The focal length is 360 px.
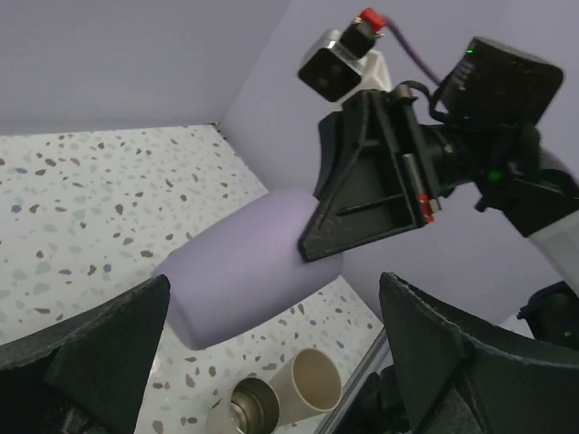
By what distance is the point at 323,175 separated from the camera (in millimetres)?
252

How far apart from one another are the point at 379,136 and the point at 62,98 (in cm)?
64.7

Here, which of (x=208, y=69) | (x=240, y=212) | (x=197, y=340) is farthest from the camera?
(x=208, y=69)

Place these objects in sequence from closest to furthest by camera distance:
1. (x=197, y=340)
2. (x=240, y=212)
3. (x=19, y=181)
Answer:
(x=197, y=340) → (x=240, y=212) → (x=19, y=181)

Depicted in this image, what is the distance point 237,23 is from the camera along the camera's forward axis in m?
0.79

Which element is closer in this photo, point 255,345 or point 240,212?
point 240,212

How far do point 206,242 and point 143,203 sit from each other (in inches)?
20.77

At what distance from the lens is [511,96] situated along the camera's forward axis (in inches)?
9.96

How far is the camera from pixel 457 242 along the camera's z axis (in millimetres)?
762

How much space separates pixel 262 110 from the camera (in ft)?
3.17

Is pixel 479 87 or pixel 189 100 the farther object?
pixel 189 100

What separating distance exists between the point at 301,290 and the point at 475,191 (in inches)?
24.77

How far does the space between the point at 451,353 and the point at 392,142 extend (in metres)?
0.18

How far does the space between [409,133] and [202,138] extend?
77.2cm

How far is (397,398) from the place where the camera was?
0.54 metres

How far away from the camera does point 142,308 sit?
0.12 metres

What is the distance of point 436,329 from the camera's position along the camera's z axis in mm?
90

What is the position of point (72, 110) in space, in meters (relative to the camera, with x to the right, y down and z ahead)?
(-0.414, -0.203, 0.680)

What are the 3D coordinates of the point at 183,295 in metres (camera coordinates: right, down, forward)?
(-0.055, 0.041, 0.185)

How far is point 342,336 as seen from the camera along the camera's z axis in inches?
29.64

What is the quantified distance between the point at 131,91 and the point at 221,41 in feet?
0.75

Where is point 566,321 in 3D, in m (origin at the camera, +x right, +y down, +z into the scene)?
(0.333, 0.126, 0.417)

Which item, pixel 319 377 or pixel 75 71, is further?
pixel 75 71
